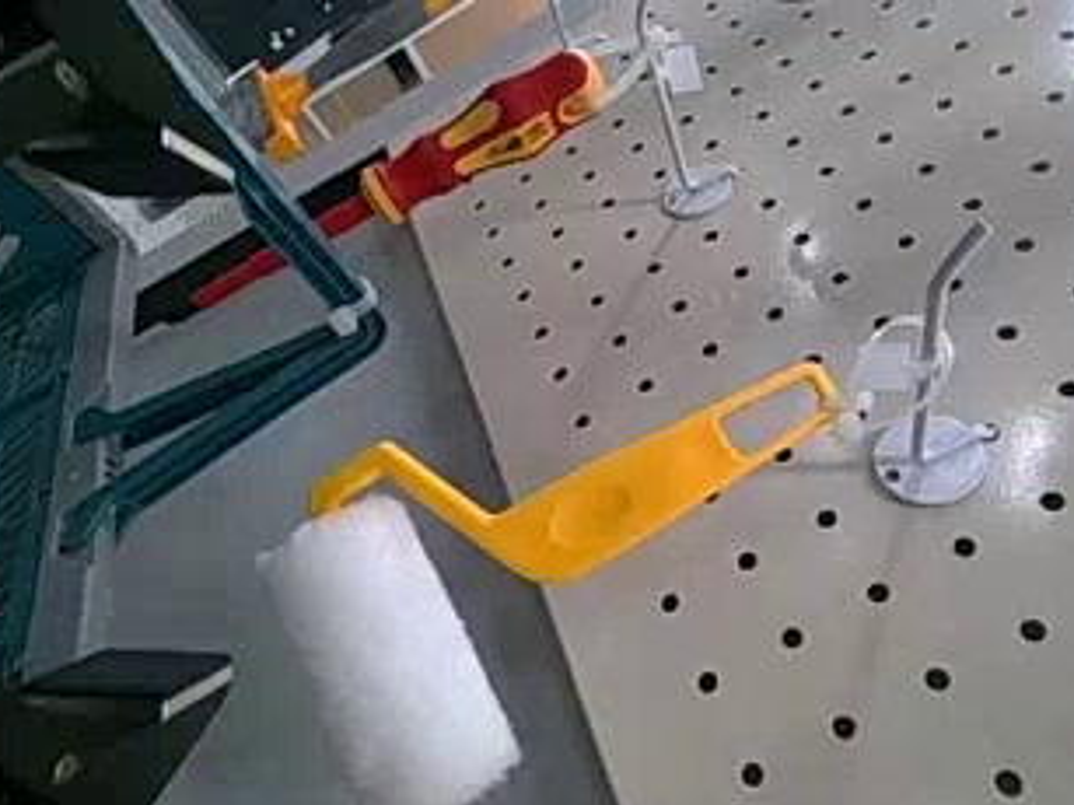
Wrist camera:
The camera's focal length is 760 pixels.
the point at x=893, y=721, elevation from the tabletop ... 2.7 centimetres
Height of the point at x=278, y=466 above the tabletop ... 0.0 centimetres
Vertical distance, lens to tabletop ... 26.1 centimetres
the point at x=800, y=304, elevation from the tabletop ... 2.8 centimetres
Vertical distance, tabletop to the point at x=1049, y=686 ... 2.7 centimetres
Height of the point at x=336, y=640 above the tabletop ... 11.1 centimetres
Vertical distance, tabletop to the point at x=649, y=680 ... 2.8 centimetres
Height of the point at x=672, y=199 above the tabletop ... 3.1 centimetres
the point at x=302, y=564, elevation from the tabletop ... 12.3 centimetres
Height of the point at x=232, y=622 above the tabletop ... 0.0 centimetres
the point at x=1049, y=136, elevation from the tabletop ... 2.8 centimetres
